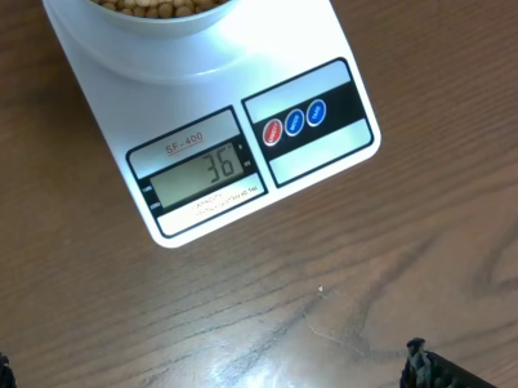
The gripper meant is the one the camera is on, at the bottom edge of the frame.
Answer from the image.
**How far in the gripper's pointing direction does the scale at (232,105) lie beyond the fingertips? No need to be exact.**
Looks like 17 cm.

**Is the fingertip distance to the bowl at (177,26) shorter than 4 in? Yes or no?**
no

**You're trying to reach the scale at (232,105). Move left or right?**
My answer: right.

